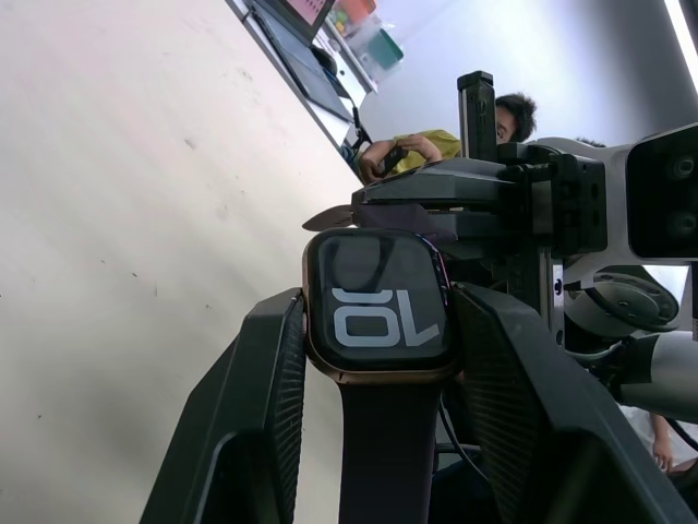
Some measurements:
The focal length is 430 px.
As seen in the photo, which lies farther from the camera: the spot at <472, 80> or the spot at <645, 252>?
The spot at <472, 80>
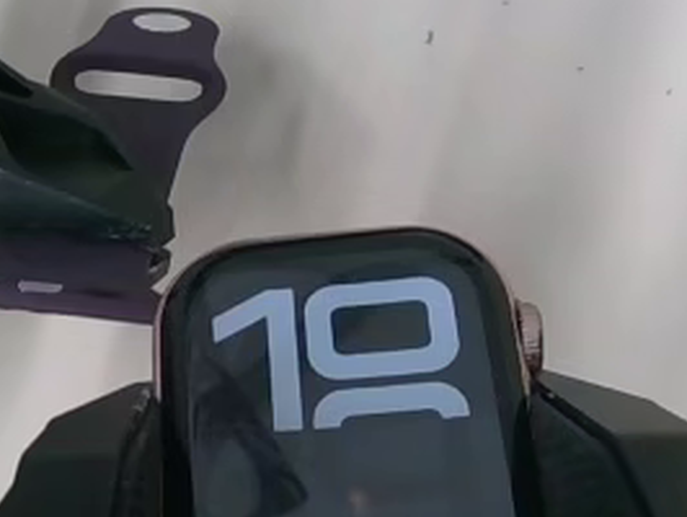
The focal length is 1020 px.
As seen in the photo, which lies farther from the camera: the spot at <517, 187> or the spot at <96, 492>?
The spot at <517, 187>
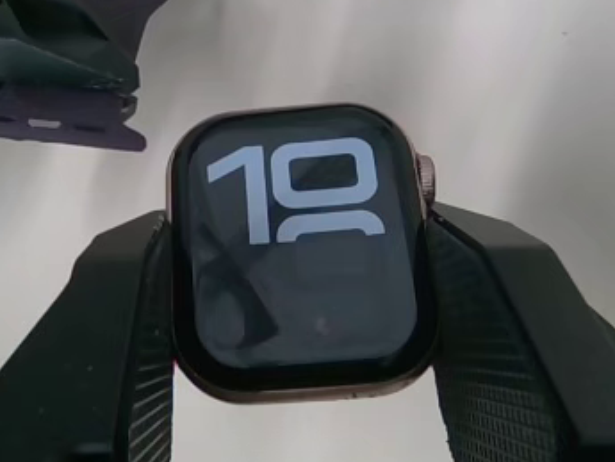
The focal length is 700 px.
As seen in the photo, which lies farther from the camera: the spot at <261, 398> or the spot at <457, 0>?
The spot at <457, 0>
